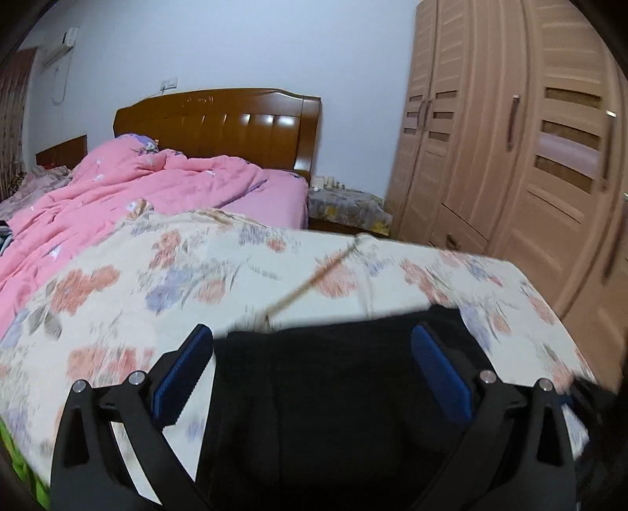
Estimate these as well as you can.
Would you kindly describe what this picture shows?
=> A gripper holds a piece of black fabric over a flowery cloth in a bedroom with a bed, a bedside table and a tall wooden wardrobe.
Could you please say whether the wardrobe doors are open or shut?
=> The wardrobe doors are shut.
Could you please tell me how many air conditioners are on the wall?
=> There is one air conditioner on the wall.
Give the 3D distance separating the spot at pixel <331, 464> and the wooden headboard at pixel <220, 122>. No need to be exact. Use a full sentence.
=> The wooden headboard at pixel <220, 122> lies at a distance from the spot at pixel <331, 464> of about 185cm.
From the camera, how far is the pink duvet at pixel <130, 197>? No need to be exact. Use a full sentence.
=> The pink duvet at pixel <130, 197> has a depth from the camera of 72cm.
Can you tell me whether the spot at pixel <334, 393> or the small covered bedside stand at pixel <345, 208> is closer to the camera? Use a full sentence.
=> Of the spot at pixel <334, 393> and the small covered bedside stand at pixel <345, 208>, the shallower in depth is the spot at pixel <334, 393>.
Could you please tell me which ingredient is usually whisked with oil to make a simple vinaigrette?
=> Vinegar
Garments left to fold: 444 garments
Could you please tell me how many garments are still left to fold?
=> There are 444 garments left to fold.
